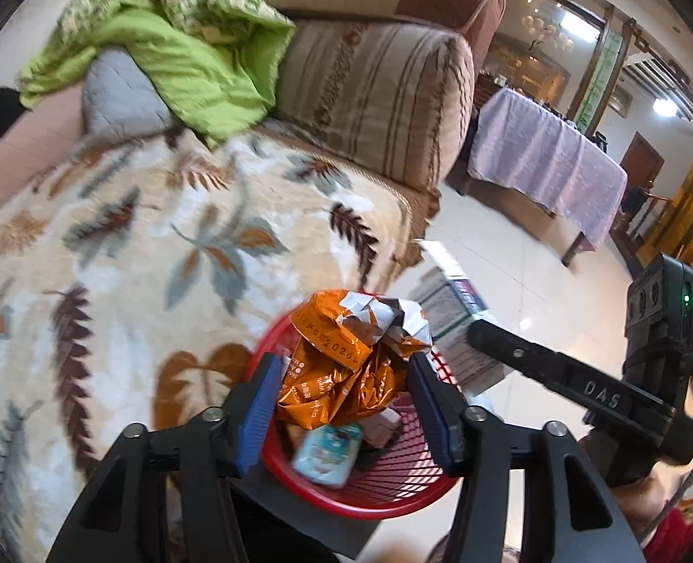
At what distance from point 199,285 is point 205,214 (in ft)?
0.388

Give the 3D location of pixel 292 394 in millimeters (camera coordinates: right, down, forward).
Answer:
(-23, 47, 112)

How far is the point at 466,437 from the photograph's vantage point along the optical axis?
6.7 cm

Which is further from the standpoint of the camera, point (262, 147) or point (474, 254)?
point (474, 254)

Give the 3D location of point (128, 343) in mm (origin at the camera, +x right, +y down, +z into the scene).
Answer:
(-190, 54, 191)

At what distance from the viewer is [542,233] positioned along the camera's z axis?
5.412 feet

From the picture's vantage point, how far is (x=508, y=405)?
72.0cm

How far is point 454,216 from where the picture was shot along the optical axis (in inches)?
55.60

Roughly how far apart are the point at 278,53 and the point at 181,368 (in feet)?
2.282

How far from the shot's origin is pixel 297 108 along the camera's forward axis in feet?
1.875

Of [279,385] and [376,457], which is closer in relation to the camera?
[279,385]

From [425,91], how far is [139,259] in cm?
49.6

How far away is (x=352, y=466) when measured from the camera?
0.780 ft

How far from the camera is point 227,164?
1.402 feet

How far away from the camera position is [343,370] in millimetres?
117

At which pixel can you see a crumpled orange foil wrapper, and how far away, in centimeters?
[346, 370], 11.6 centimeters

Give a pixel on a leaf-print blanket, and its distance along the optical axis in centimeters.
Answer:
(160, 253), 26.6 centimeters

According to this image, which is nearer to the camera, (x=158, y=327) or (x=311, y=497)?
(x=311, y=497)

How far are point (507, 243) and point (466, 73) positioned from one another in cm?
123.0

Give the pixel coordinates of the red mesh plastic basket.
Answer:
(393, 491)
